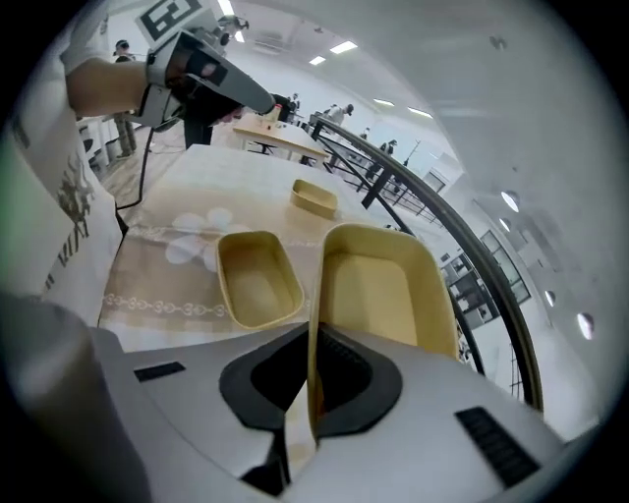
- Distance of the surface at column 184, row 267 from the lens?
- 20.4 centimeters or so.
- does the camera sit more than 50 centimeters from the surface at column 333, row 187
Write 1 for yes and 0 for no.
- 1
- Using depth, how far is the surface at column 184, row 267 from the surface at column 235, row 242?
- About 10.3 centimeters.
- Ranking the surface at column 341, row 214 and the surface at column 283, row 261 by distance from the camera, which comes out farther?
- It would be the surface at column 341, row 214.
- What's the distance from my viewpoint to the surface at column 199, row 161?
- The surface at column 199, row 161 sits about 39.3 centimeters away.
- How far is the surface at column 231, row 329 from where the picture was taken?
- Its depth is about 18.8 centimeters.
